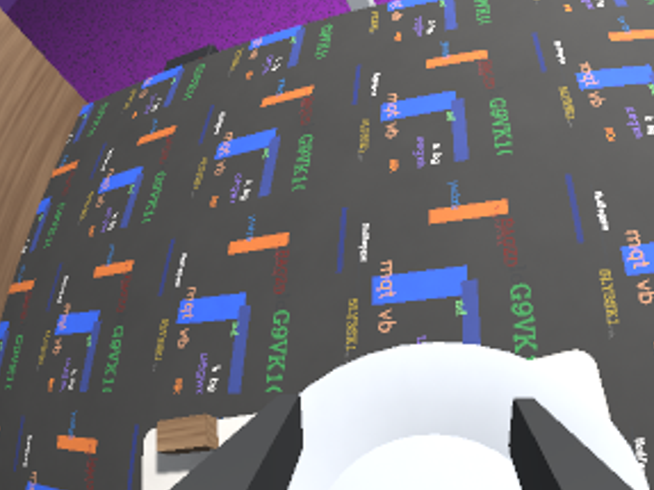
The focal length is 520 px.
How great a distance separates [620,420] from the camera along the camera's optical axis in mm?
253

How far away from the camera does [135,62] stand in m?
2.14

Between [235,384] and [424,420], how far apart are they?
14.7 cm

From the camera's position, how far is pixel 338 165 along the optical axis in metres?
0.44

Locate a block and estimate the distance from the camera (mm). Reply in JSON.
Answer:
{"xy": [187, 434], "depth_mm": 349}

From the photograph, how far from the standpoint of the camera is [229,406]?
1.196 feet

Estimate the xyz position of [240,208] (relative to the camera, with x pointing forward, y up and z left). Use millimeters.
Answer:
(460, 32, 77)

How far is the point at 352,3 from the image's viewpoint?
133.1 centimetres

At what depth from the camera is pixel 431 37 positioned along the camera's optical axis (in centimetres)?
48.0

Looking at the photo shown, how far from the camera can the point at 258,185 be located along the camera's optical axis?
465 mm

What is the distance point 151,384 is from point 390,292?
0.695 ft

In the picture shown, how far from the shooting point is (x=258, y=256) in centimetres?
42.3

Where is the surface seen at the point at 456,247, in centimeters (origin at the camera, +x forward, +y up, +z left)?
(35.4, -0.1, -9.0)
